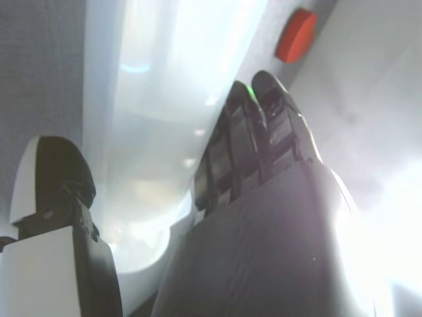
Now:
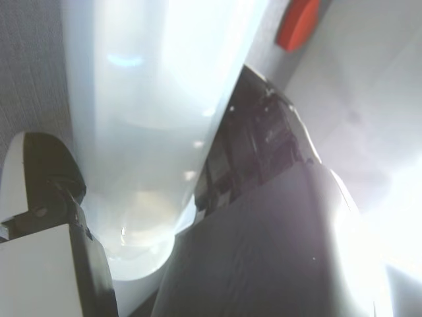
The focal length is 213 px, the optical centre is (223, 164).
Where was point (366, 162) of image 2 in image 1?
[357, 168]
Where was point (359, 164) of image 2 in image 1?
[351, 169]
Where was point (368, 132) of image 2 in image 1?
[359, 138]
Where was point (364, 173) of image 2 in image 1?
[355, 178]
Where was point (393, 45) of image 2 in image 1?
[383, 58]
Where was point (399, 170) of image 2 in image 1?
[388, 176]
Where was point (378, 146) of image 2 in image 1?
[369, 152]
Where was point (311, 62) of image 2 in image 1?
[306, 71]
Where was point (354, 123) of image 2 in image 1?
[346, 129]
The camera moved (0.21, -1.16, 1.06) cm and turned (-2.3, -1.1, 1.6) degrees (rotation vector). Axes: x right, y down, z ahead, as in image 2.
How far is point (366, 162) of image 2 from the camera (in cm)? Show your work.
Same point in image 1: (357, 168)
Lens distortion: small
Without the rotation = (357, 168) rotated by (2.3, 1.1, -1.6) degrees = (363, 156)
Disparity in y = 156 - 162 = -6 px, too small to triangulate
Depth ≈ 33.4 cm
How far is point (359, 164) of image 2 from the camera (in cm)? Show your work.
Same point in image 1: (351, 169)
Lens distortion: small
Without the rotation = (351, 169) rotated by (2.3, 1.1, -1.6) degrees = (357, 157)
Disparity in y = 157 - 164 = -7 px, too small to triangulate
Depth ≈ 33.9 cm
